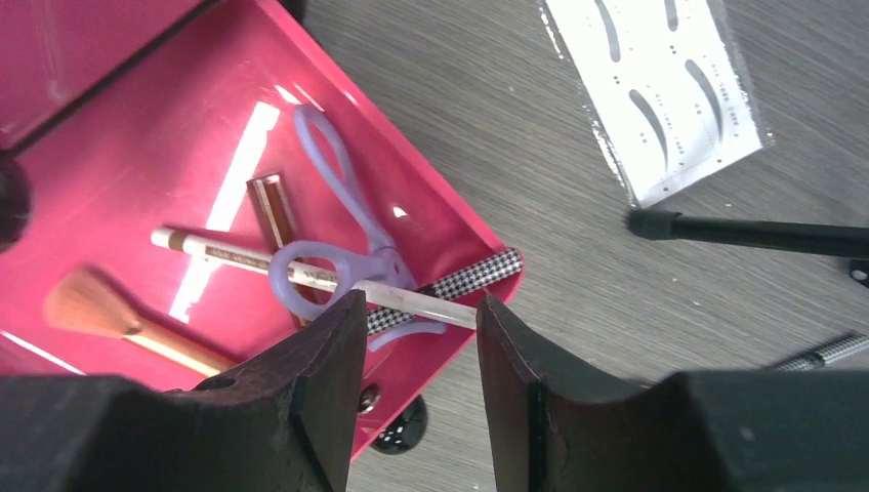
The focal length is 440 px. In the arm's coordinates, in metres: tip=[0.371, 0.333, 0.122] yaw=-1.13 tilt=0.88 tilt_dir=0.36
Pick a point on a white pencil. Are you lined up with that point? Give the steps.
White pencil: at (432, 308)
Where the gripper would land, going straight down: (416, 300)
Gap right in the picture: about 0.006 m
Gap up in the picture: about -0.003 m
Picture right, in the arm's axes = (cos(yaw), sin(yaw)) = (cos(-1.13), sin(-1.13)) = (0.427, -0.904)
Picture up, in the arm's axes = (-sin(yaw), cos(yaw)) = (0.904, 0.427)
Move = gap right * picture right + gap up * picture up = 0.006 * (0.427, -0.904) + (-0.003) * (0.904, 0.427) = (0.000, -0.007) m
New position = tip + move = (0.371, 0.333) + (0.000, -0.007) = (0.371, 0.326) m
Distance to move = sqrt(0.000^2 + (-0.007)^2) = 0.007 m
Lined up (within 0.02 m)? 0.007 < 0.02, so yes
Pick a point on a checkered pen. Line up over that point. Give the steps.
Checkered pen: at (502, 265)
Where the gripper would land, going straight down: (416, 300)
Gap right in the picture: about 0.035 m
Gap up in the picture: about 0.012 m
Picture right, in the arm's axes = (cos(yaw), sin(yaw)) = (cos(-1.13), sin(-1.13)) = (0.427, -0.904)
Picture up, in the arm's axes = (-sin(yaw), cos(yaw)) = (0.904, 0.427)
Move = gap right * picture right + gap up * picture up = 0.035 * (0.427, -0.904) + 0.012 * (0.904, 0.427) = (0.026, -0.027) m
New position = tip + move = (0.371, 0.333) + (0.026, -0.027) = (0.397, 0.306) m
Distance to move = sqrt(0.026^2 + (-0.027)^2) = 0.037 m
Lined up before the move (within 0.02 m)? 0.037 >= 0.02, so no
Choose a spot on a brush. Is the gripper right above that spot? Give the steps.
Brush: at (85, 306)
Where the gripper would land, going straight down: (416, 300)
Gap right in the picture: about -0.125 m
Gap up in the picture: about -0.004 m
Picture right, in the arm's axes = (cos(yaw), sin(yaw)) = (cos(-1.13), sin(-1.13)) = (0.427, -0.904)
Picture up, in the arm's axes = (-sin(yaw), cos(yaw)) = (0.904, 0.427)
Move = gap right * picture right + gap up * picture up = -0.125 * (0.427, -0.904) + (-0.004) * (0.904, 0.427) = (-0.057, 0.111) m
New position = tip + move = (0.371, 0.333) + (-0.057, 0.111) = (0.314, 0.444) m
Distance to move = sqrt((-0.057)^2 + 0.111^2) = 0.125 m
Lined up (within 0.02 m)? 0.125 >= 0.02, so no
